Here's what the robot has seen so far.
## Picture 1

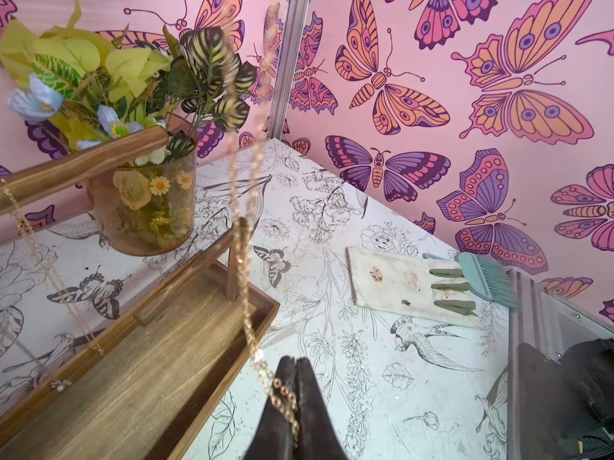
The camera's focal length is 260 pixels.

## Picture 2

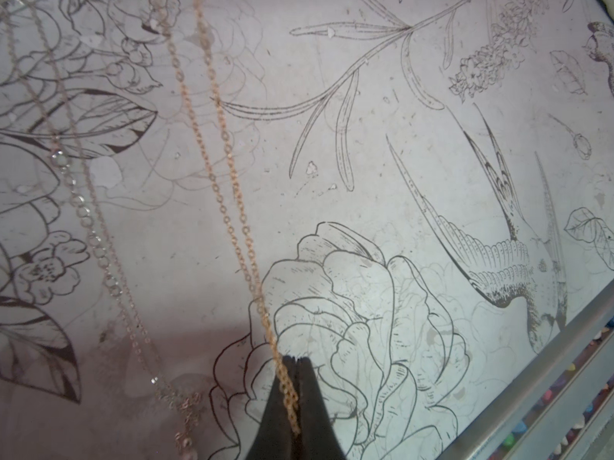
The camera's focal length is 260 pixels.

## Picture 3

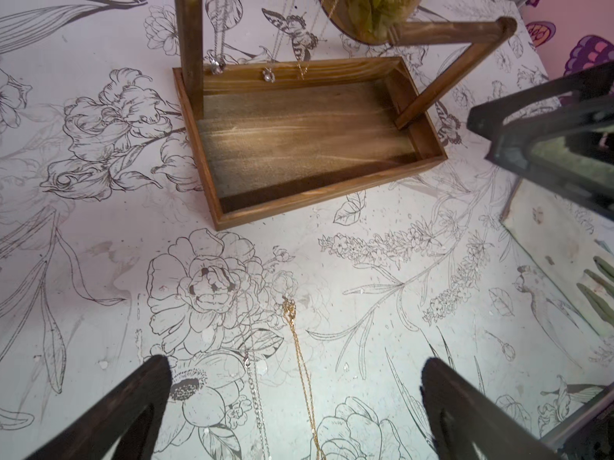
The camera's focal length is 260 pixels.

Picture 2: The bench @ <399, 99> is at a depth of 0.155 m.
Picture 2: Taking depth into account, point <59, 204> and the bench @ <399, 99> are 0.172 m apart.
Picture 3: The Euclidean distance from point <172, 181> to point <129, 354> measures 0.148 m.
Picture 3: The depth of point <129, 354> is 0.209 m.
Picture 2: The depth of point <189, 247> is 0.107 m.
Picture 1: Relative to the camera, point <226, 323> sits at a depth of 0.371 m.
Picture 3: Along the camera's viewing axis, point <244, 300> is 0.251 m out.
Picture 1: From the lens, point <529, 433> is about 0.380 m away.
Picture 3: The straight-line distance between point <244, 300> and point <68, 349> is 0.140 m.
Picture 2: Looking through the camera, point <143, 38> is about 0.108 m away.
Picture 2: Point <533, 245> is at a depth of 0.183 m.
